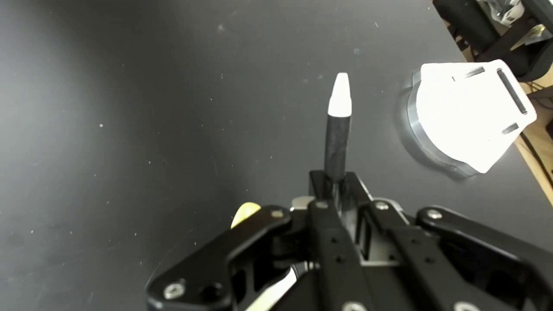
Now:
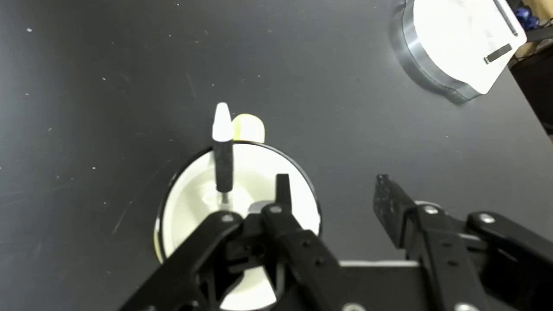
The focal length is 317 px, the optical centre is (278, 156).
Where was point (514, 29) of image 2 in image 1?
[523, 107]
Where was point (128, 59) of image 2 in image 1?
[169, 146]
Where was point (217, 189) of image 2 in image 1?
hidden
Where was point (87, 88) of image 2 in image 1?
[137, 170]
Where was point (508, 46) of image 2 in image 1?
[515, 125]
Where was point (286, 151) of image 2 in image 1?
hidden
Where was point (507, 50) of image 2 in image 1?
[514, 129]
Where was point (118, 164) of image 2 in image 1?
[153, 231]
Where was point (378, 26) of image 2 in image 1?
[383, 108]
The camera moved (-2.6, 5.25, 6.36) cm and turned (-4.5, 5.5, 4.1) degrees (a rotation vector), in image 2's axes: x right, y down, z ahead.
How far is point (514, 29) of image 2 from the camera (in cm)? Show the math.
Match in image 1: (523, 107)
Lens distortion: small
With the camera's turn undone = (523, 107) rotated by (4.5, -5.5, -4.1) degrees = (477, 70)
Shift in y = 70 − 29 = 41 px
Pixels from centre = 70 − 156 = -86 px
Depth = (focal length × move down − pixels from centre × move ahead) / shift = (317 × 5.25 − (-86) × 6.36) / 41 = (1664.25 − (-546.96)) / 41 = 2211.21 / 41 = 53.9 cm
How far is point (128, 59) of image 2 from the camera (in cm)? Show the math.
Match in image 1: (169, 146)
Lens distortion: small
With the camera's turn undone = (169, 146) rotated by (4.5, -5.5, -4.1) degrees = (132, 129)
Shift in y = 129 − 59 = 70 px
Pixels from centre = 129 − 156 = -27 px
Depth = (focal length × move down − pixels from centre × move ahead) / shift = (317 × 5.25 − (-27) × 6.36) / 70 = (1664.25 − (-171.72)) / 70 = 1835.97 / 70 = 26.2 cm
